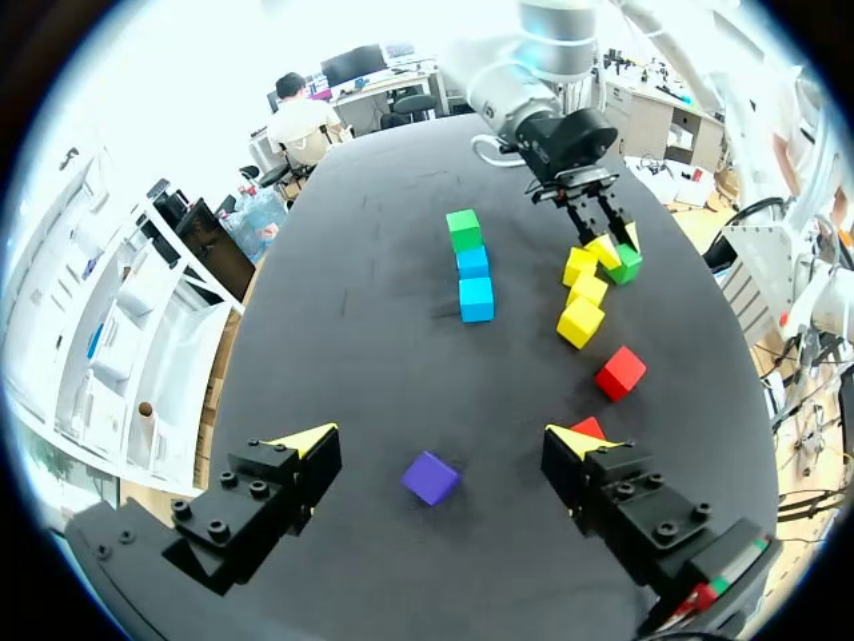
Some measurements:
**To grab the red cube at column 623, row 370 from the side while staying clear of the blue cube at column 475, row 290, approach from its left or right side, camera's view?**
right

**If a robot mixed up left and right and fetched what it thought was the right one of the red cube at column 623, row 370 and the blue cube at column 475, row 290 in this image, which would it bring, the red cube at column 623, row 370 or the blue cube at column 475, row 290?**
the blue cube

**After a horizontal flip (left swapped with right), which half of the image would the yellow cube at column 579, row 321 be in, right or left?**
left

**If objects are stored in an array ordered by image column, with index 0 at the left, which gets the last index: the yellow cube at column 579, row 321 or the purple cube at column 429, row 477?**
the yellow cube

